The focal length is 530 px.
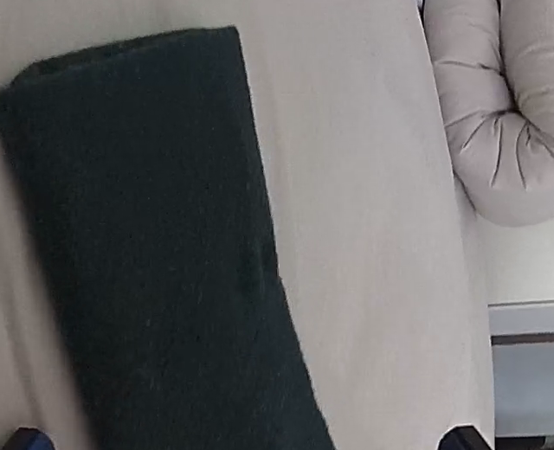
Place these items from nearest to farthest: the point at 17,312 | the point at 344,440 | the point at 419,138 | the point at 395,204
the point at 17,312
the point at 344,440
the point at 395,204
the point at 419,138

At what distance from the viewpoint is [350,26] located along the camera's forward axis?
0.402 meters

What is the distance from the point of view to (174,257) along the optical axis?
6.02 inches

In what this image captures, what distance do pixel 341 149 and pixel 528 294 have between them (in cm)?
212.9

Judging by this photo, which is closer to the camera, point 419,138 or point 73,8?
point 73,8

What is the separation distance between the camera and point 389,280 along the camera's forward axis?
40.6 centimetres

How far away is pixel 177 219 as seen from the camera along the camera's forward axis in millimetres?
155

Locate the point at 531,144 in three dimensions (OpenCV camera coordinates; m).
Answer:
(0.407, -0.137, 0.784)

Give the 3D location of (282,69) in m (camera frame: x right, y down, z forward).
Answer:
(0.004, -0.081, 0.271)

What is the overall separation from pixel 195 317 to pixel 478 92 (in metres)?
0.794

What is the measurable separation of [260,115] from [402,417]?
0.289m

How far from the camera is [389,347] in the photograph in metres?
0.388

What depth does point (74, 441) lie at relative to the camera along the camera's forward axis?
0.390 feet

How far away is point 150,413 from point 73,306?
0.124 feet

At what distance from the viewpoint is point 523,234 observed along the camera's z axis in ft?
7.103

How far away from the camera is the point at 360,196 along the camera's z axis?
361 millimetres

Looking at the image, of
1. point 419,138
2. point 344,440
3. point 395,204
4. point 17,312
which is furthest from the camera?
point 419,138

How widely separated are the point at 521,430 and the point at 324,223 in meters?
4.076

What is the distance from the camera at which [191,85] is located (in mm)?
166

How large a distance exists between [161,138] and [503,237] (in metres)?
2.291

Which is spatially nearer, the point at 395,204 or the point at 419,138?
the point at 395,204

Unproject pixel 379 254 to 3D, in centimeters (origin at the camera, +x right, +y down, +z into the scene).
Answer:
(7.5, 2.1, 38.6)

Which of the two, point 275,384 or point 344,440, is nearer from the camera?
point 275,384
